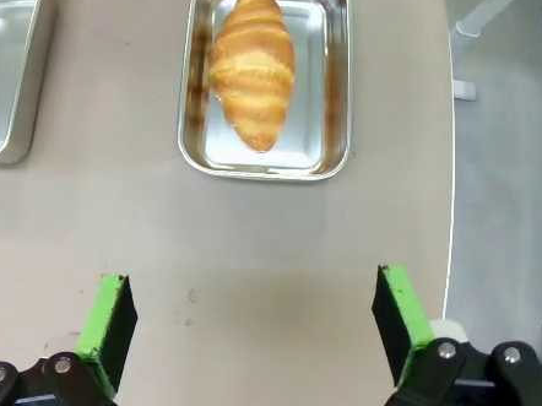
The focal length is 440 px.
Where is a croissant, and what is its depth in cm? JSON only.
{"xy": [250, 61], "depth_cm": 33.1}
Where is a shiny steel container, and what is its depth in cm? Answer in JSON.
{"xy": [310, 150], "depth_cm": 36.7}
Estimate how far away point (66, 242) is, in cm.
36.1
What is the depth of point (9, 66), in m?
0.388
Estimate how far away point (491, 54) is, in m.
1.286
